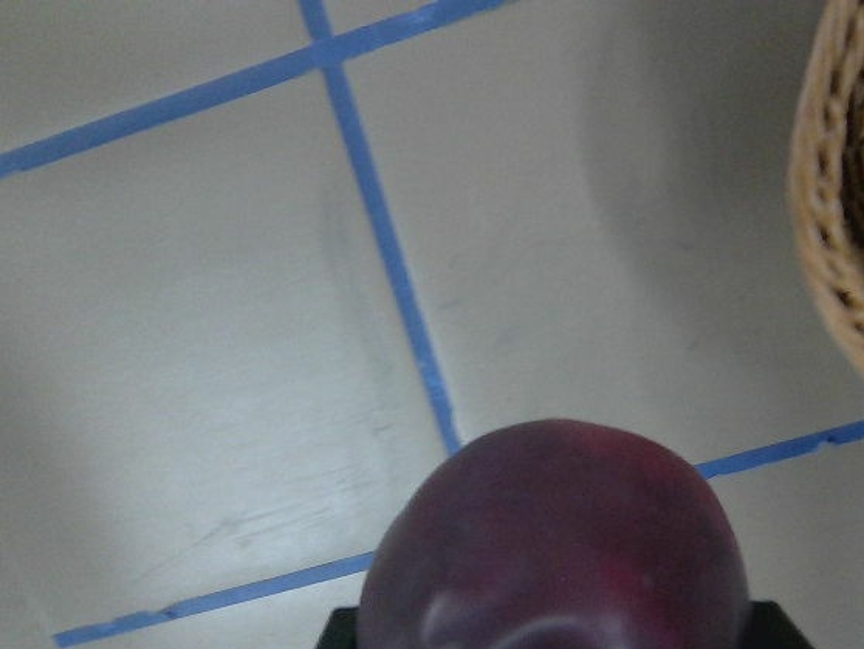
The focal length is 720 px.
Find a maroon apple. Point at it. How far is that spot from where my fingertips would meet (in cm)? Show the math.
Where the fingertips would meet: pixel (551, 631), depth ≈ 16.0 cm
Maroon apple: pixel (555, 592), depth ≈ 11.9 cm
Forward = object depth - fingertip depth = 11.9 - 16.0 = -4.1 cm
Right of the fingertips ≈ -0.2 cm
Down from the fingertips ≈ -2.1 cm
Total distance = sqrt(forward^2 + right^2 + down^2) = sqrt((-4.1)^2 + (-0.2)^2 + (-2.1)^2) = 4.6 cm
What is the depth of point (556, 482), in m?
0.134
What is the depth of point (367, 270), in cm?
33.0
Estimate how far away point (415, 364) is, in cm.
34.4
